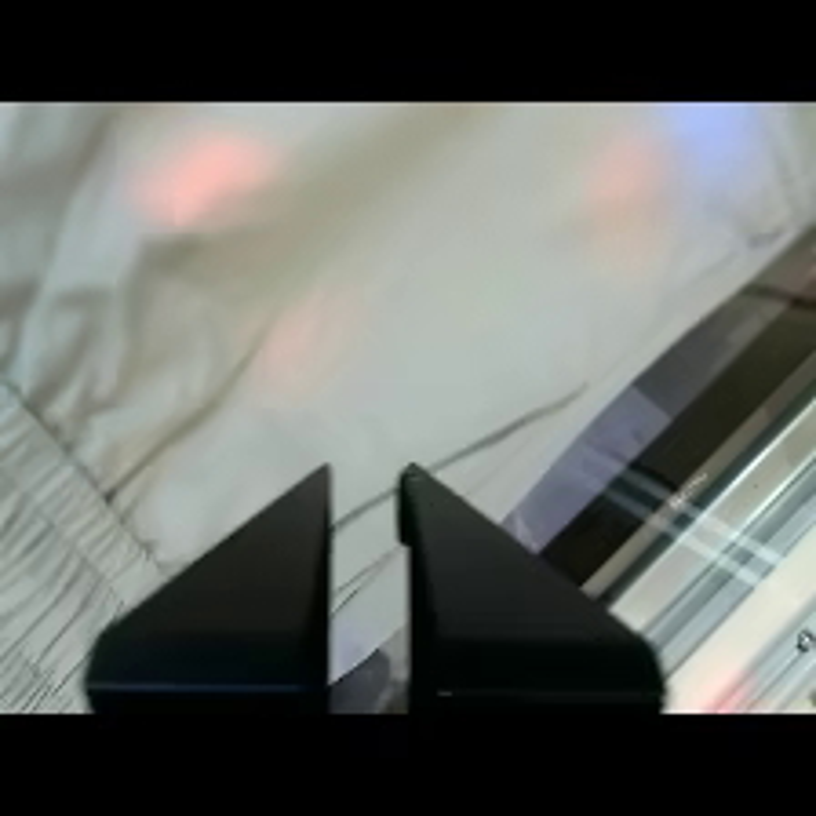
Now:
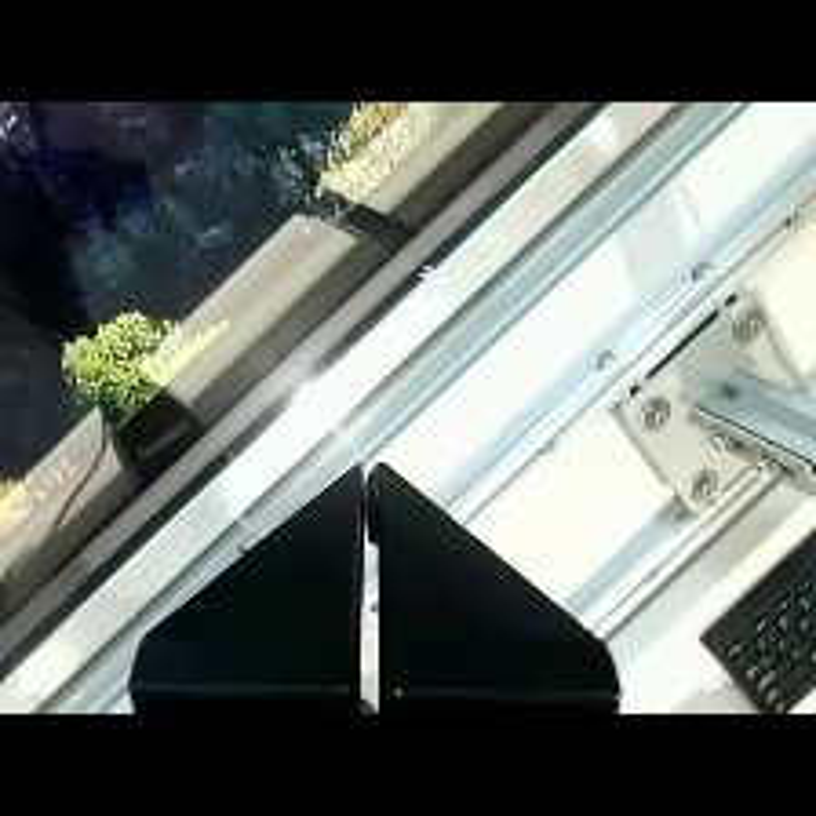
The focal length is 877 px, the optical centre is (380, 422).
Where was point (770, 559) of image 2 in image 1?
out of view
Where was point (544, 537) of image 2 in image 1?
out of view
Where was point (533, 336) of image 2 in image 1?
[762, 643]
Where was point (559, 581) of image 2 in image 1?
out of view
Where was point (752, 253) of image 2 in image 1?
out of view
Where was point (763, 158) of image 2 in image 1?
out of view
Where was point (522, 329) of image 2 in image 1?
[752, 637]
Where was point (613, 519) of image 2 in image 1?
out of view
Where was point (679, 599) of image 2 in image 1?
out of view
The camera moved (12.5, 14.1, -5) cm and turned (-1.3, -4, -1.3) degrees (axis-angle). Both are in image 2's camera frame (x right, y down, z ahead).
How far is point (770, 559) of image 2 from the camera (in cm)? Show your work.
Same point in image 1: out of view, so can't triangulate
Estimated depth ≈ 54.4 cm
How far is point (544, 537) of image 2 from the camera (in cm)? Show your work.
Same point in image 1: out of view, so can't triangulate
Estimated depth ≈ 48.1 cm
